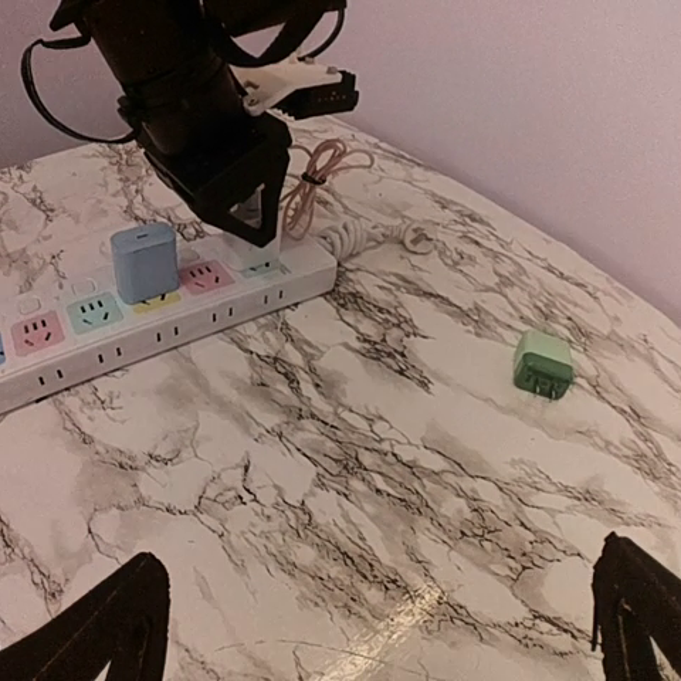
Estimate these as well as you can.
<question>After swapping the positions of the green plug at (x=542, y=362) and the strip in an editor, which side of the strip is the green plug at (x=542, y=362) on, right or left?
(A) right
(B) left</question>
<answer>B</answer>
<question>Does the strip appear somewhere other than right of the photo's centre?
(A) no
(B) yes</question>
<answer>B</answer>
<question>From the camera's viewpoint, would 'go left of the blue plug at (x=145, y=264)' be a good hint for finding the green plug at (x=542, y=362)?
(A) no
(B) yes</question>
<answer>A</answer>
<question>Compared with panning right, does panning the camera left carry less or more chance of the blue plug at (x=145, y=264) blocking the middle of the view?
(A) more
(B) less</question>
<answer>A</answer>
